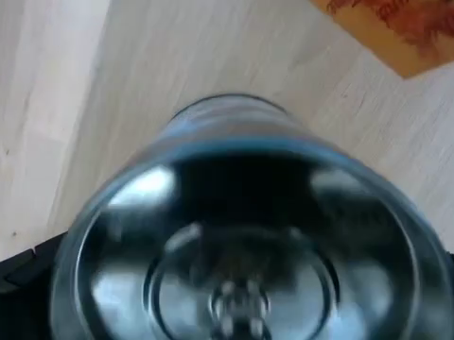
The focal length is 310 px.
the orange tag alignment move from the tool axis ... 1.5 in to the right; 2.4 in up
